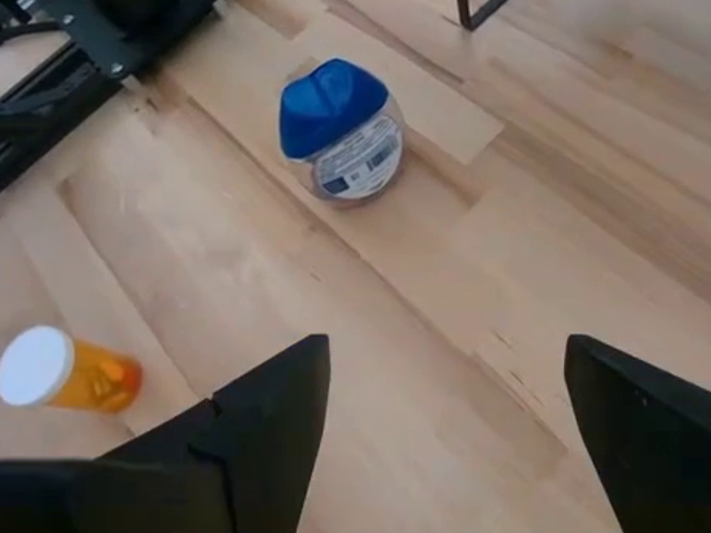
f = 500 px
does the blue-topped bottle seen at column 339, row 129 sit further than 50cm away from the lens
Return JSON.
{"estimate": false}
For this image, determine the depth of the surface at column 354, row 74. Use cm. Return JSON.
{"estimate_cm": 27.8}
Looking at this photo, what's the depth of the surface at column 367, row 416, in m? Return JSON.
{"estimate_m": 0.292}
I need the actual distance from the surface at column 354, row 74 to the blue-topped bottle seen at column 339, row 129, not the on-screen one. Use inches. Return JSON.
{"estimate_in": 1.2}
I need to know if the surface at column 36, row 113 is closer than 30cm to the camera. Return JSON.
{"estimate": false}
